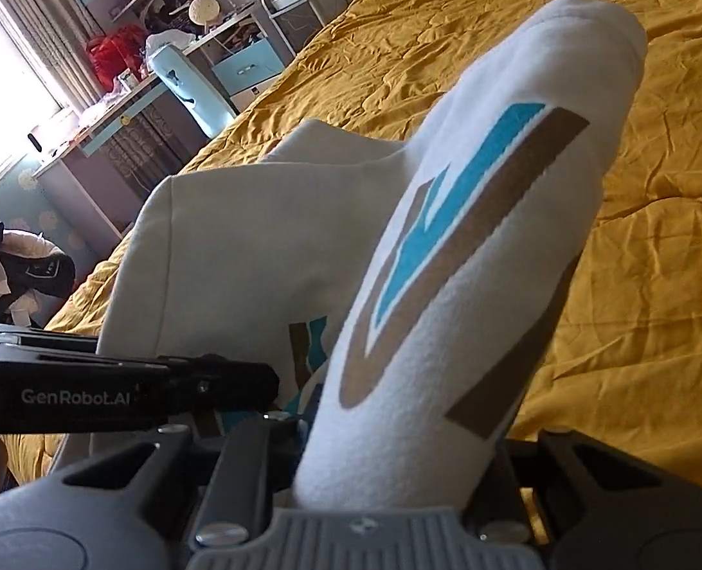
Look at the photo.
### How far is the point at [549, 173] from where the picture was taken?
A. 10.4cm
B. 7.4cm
B.

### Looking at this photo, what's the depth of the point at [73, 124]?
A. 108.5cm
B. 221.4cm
B.

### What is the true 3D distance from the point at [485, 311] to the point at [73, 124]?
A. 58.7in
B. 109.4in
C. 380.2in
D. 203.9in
B.

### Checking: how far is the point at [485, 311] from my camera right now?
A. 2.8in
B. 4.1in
A.

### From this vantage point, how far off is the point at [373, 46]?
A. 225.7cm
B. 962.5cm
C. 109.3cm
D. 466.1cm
C.

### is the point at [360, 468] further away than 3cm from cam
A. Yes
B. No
A.

